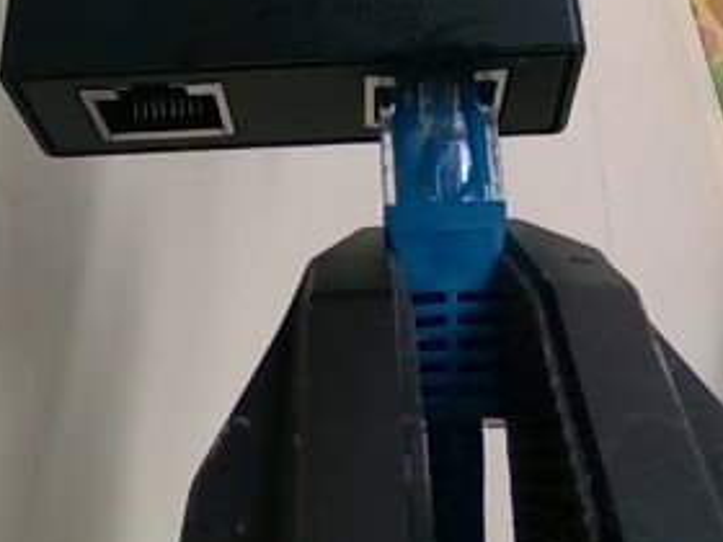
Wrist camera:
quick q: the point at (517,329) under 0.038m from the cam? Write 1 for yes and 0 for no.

0

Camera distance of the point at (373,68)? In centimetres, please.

Around 10cm.

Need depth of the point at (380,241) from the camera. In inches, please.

Around 4in.

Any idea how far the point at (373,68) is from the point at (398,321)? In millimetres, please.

Around 33mm.

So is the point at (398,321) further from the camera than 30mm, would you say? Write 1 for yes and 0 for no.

1

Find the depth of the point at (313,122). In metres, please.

Around 0.11m.

